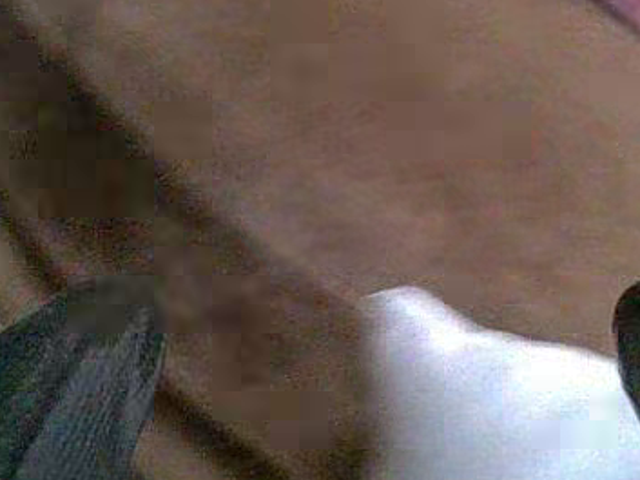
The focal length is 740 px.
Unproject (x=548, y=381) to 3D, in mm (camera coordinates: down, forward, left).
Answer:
(47, 245, -76)

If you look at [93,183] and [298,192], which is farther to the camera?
[93,183]

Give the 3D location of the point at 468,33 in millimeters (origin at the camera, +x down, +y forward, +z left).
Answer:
(-102, 367, -74)

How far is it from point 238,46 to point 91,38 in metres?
0.065

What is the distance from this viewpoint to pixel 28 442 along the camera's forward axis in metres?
0.064

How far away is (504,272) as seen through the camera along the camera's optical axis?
0.991ft

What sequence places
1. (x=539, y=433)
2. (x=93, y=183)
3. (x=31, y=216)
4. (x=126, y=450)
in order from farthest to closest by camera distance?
(x=31, y=216), (x=93, y=183), (x=539, y=433), (x=126, y=450)

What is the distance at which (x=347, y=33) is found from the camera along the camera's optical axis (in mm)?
339

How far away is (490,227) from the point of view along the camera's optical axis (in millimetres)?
308

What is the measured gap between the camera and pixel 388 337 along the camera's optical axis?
271mm

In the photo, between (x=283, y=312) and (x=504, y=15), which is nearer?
(x=283, y=312)

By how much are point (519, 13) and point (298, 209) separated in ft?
0.605

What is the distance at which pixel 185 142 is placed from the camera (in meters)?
0.316

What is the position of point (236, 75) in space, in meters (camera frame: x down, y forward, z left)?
(-0.070, 0.317, 0.035)

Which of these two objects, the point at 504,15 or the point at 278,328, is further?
the point at 504,15

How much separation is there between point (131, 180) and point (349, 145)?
0.104 meters

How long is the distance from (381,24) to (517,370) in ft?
0.596

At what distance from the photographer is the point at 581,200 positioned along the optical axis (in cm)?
32.8

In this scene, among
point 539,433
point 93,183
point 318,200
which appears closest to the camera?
point 539,433

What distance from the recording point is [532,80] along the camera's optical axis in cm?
36.3

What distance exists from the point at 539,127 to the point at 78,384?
0.306 m

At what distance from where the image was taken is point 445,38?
14.06 inches

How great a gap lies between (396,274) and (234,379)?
11.6 centimetres
